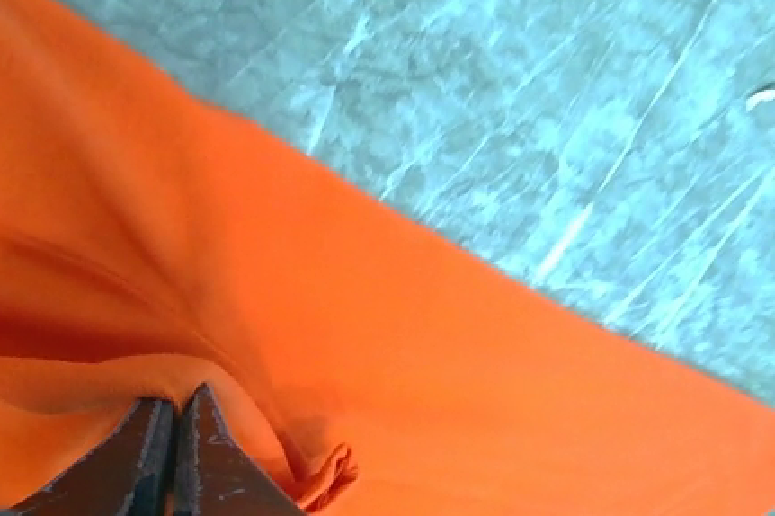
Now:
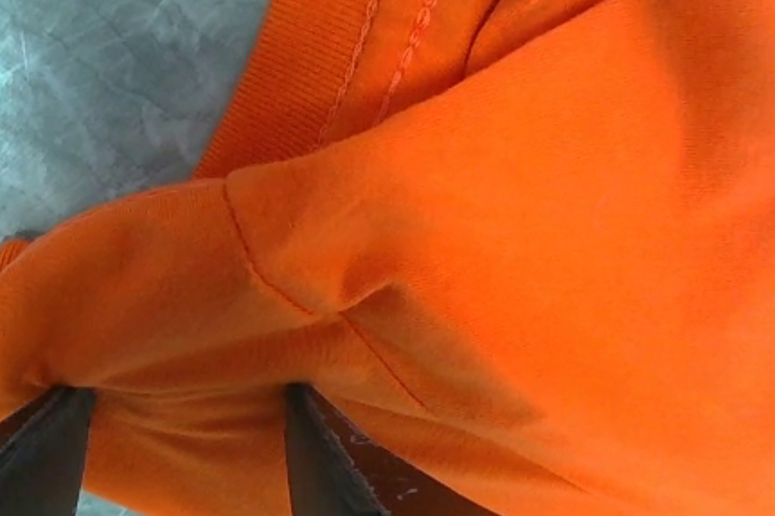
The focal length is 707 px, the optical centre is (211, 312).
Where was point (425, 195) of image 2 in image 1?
out of view
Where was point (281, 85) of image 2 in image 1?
out of view
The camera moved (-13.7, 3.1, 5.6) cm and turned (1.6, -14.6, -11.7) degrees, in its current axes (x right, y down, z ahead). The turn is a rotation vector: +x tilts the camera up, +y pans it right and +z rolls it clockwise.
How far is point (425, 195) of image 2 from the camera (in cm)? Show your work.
Same point in image 1: out of view, so can't triangulate
Depth by eye: about 12.7 cm
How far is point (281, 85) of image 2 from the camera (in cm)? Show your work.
Same point in image 1: out of view, so can't triangulate
Depth by eye: about 12.3 cm
